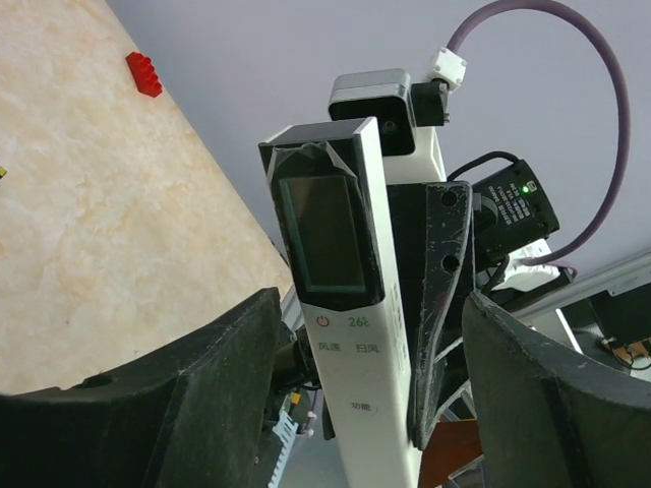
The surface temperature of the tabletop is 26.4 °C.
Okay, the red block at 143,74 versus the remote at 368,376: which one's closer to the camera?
remote

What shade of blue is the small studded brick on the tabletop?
The brick isn't blue; it is red.

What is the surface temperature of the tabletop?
The tabletop's surface temperature is 26.4 °C.

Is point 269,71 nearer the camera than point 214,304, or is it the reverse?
point 214,304

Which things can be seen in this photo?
In view are a white remote control, black gripper fingers, a studded toy brick, a pale tabletop, and robot equipment with cables.

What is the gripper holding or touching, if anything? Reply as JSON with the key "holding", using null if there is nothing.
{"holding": "white remote control"}

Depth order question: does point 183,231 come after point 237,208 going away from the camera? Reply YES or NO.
NO

